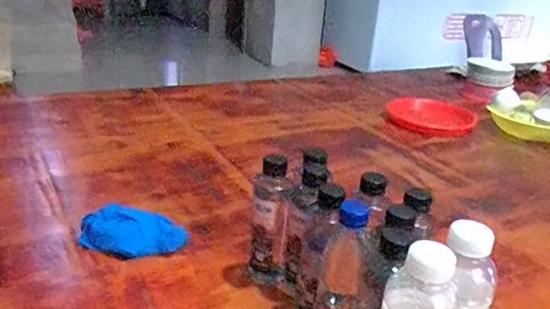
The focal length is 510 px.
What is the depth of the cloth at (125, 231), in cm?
77.7
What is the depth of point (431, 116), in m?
1.478
